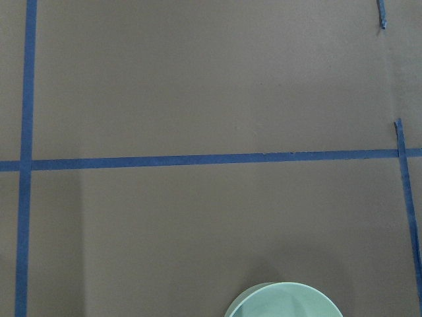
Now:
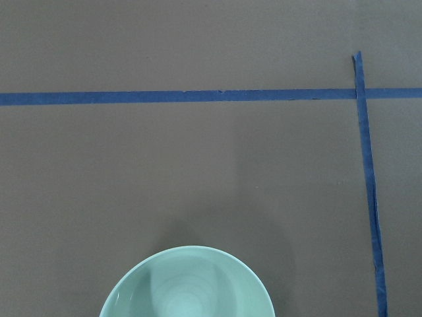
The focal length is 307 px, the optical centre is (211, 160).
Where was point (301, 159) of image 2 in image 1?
[356, 207]
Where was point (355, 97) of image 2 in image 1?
[398, 156]
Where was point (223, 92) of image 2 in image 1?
[294, 153]
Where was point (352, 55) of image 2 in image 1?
[394, 122]
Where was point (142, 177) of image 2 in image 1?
[233, 223]
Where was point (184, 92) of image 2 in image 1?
[263, 154]
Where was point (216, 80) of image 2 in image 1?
[288, 144]
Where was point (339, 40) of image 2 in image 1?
[383, 109]
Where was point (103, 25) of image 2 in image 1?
[201, 102]
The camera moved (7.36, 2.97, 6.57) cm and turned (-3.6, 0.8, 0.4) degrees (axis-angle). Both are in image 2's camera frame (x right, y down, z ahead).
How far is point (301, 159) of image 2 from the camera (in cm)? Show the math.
Same point in image 1: (356, 207)
Lens distortion: small
With the camera's turn undone = (356, 207) rotated by (3.6, -0.8, -0.4) degrees = (350, 186)
Parallax in x = 350 - 301 = 49 px
Pixels from centre = 350 - 211 = 139 px
Depth = (focal length × move right - pixels from centre × move ahead) / parallax = (307 × 7.36 - 139 × 6.57) / 49 = (2259.52 - 913.23) / 49 = 1346.29 / 49 = 27.5 cm
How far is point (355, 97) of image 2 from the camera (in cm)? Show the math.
Same point in image 1: (398, 156)
Lens distortion: small
With the camera's turn undone = (398, 156) rotated by (3.6, -0.8, -0.4) degrees = (393, 135)
Parallax in x = 393 - 355 = 38 px
Pixels from centre = 393 - 211 = 182 px
Depth = (focal length × move right - pixels from centre × move ahead) / parallax = (307 × 7.36 - 182 × 6.57) / 38 = (2259.52 - 1195.74) / 38 = 1063.78 / 38 = 28.0 cm
